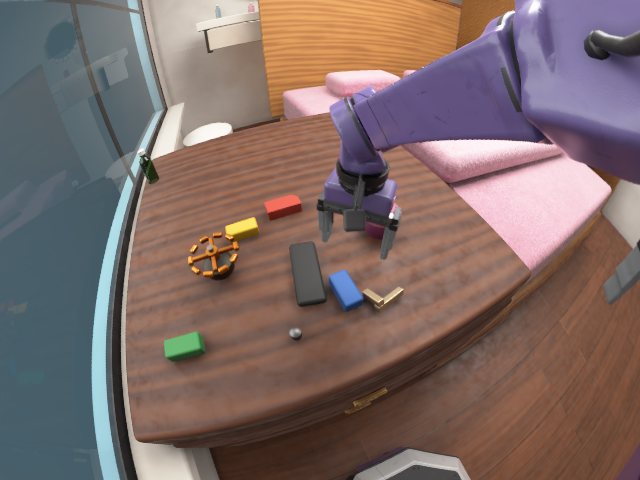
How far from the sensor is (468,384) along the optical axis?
3.163 feet

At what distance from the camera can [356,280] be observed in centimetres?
54.9

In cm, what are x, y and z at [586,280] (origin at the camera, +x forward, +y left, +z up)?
(124.0, -202.1, -30.7)

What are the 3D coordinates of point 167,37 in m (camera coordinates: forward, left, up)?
(1.729, 1.500, 1.992)

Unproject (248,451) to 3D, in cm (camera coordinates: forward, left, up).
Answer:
(81.9, 29.8, -88.3)

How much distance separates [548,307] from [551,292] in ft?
0.449

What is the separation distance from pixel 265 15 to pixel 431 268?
6.786ft

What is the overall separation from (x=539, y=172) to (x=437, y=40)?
1.917m

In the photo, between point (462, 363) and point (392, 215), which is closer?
point (392, 215)

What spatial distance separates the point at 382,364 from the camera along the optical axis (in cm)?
42.6

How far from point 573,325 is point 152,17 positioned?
421.3cm

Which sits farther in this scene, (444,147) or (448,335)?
(444,147)

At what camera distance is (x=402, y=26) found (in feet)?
5.921

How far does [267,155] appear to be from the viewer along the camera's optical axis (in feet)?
2.977

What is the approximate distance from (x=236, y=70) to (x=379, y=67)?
148.1 cm

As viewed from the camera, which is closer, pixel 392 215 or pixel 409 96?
pixel 409 96

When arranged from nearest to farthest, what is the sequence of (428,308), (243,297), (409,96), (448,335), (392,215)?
(409,96)
(392,215)
(448,335)
(428,308)
(243,297)

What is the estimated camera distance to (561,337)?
1018mm

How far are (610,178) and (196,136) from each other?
3.750 m

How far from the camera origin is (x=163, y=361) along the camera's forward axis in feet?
1.391

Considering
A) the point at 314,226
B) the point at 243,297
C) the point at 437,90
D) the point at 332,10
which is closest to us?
the point at 437,90

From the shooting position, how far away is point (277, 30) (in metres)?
1.561

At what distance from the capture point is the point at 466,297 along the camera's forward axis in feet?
1.654
